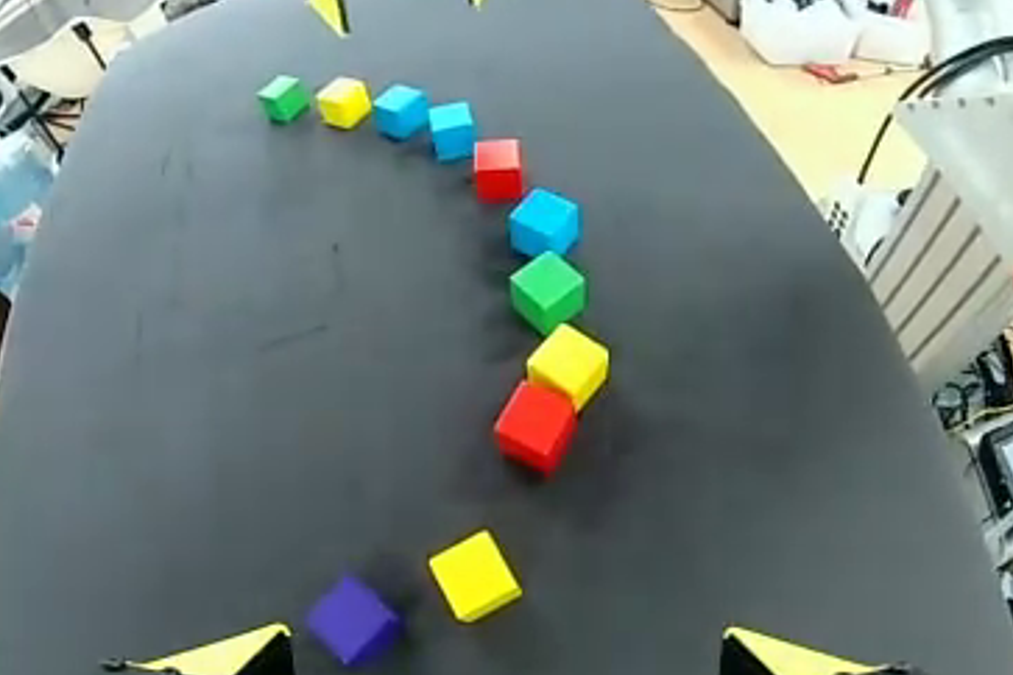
**For my lab report, what is the width of the purple cube? Answer in inches.**
1.4

**Find the depth of the purple cube. Answer in inches.**
10.0

